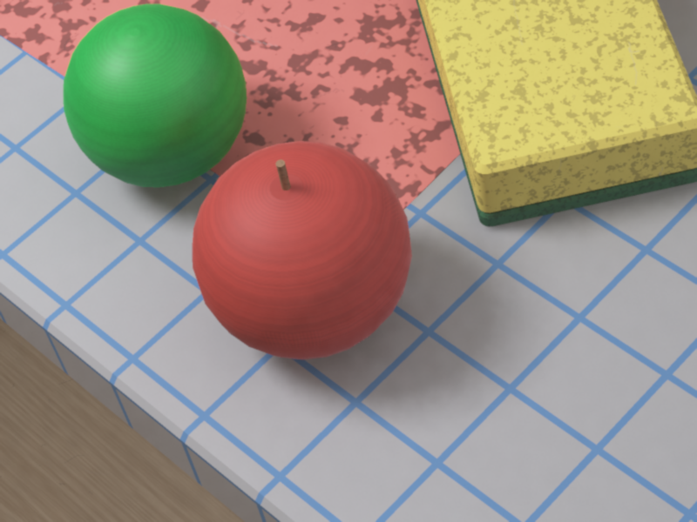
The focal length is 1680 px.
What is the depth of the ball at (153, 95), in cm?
50.5
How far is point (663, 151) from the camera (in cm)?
49.7
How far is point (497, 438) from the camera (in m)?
0.468
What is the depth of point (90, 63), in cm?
50.1
